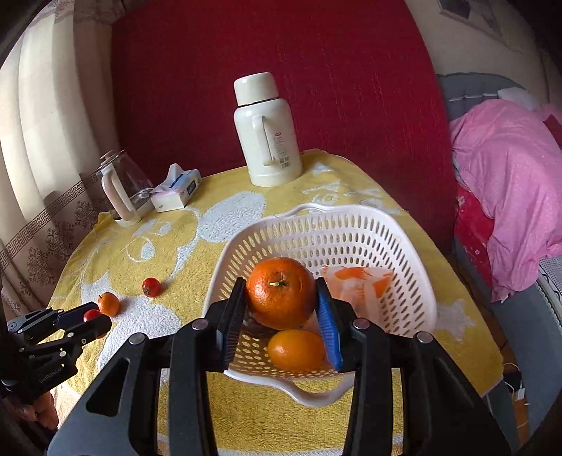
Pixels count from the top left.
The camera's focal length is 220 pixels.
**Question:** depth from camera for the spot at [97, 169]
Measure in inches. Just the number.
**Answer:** 16

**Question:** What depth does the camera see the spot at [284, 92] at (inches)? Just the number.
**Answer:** 32

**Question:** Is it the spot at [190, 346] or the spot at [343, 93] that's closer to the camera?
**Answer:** spot at [190, 346]

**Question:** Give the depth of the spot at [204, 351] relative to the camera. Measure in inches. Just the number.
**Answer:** 3

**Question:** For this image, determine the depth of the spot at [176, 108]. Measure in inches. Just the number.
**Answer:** 33

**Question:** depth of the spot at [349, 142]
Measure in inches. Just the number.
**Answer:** 34

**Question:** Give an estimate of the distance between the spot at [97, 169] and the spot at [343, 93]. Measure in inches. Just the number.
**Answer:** 38

